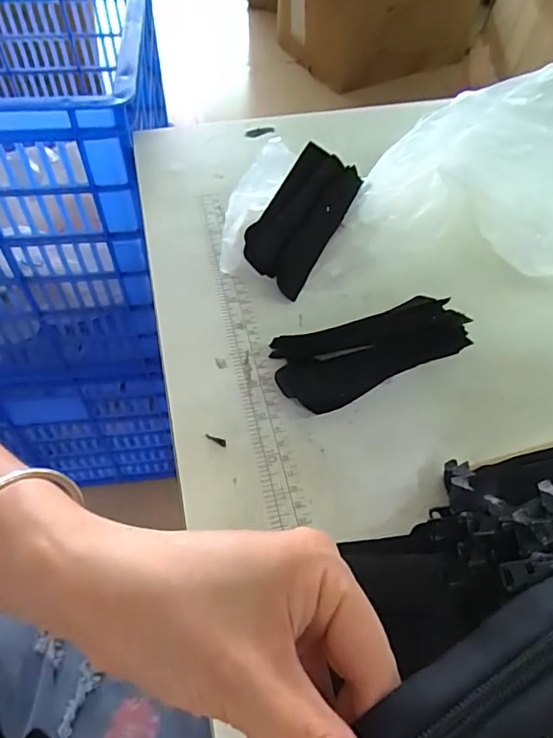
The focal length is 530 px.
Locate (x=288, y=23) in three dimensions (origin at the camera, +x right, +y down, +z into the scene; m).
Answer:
(0.047, -1.316, 2.018)

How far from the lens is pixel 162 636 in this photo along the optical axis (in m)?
0.165

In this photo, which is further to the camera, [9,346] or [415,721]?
[9,346]

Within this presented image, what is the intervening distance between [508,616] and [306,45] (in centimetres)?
229.0

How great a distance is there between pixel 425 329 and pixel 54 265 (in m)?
0.478

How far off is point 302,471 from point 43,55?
1071mm

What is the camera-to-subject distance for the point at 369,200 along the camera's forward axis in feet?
1.390

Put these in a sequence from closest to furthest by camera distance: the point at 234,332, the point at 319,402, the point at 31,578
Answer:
the point at 31,578 → the point at 319,402 → the point at 234,332

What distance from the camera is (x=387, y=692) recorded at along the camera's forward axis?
17.2 cm

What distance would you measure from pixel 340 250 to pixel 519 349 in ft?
0.490

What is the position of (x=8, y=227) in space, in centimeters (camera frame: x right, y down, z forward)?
(-30.1, -15.8, 59.4)

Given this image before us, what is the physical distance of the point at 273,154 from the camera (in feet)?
1.349

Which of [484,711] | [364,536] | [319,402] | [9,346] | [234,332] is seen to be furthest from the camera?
[9,346]

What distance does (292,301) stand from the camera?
1.297 ft

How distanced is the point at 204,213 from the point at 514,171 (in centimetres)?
24.9

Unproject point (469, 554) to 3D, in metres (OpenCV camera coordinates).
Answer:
(0.094, 0.090, 0.258)

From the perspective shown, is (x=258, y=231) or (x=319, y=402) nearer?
(x=319, y=402)

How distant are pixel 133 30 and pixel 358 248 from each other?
14.07 inches

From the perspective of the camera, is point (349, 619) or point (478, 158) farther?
point (478, 158)

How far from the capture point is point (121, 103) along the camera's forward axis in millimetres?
475

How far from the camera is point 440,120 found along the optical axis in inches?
16.06

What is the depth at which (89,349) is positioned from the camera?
0.754m

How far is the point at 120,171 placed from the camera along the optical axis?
0.529 m
